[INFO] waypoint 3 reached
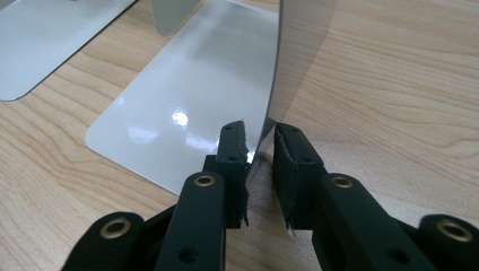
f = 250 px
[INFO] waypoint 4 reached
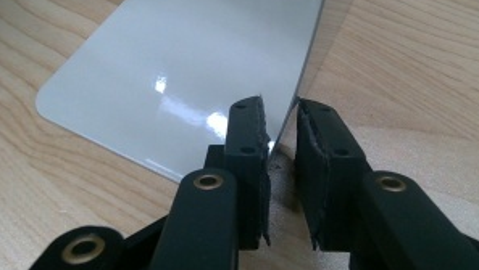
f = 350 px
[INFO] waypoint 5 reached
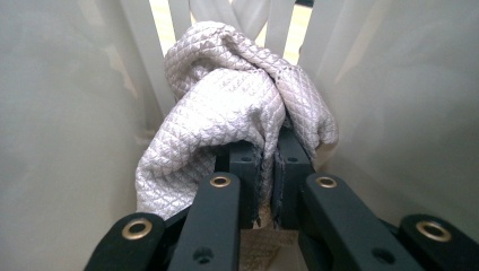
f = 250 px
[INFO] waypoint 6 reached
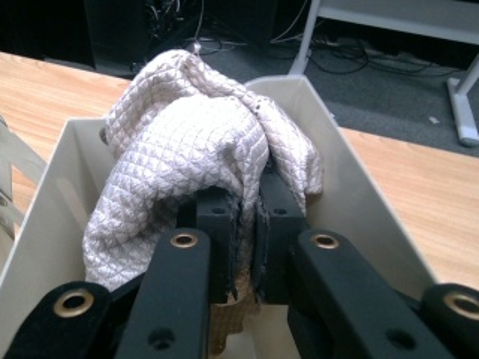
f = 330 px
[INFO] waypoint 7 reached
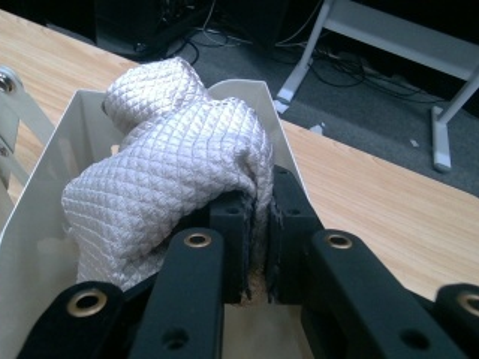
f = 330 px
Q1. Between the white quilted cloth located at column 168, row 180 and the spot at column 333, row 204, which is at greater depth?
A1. That's the spot at column 333, row 204.

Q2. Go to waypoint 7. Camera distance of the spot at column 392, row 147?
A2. Roughly 57.6 in from the viewpoint.

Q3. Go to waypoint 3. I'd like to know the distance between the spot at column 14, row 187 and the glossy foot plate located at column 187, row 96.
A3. Somewhere around 3.5 in.

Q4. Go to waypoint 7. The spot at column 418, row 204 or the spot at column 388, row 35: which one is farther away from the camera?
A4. The spot at column 388, row 35 is the farther one.

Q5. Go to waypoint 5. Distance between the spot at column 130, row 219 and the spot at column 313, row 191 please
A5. About 1.9 in, straight-line.

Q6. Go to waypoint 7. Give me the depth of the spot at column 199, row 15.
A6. It's about 68.1 in away.

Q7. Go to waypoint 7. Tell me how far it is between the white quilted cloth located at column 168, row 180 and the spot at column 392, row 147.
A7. ~60.9 in

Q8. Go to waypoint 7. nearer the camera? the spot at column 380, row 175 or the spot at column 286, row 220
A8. I'd say the spot at column 286, row 220.

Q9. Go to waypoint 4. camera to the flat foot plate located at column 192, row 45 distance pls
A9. 5.4 in from the camera.

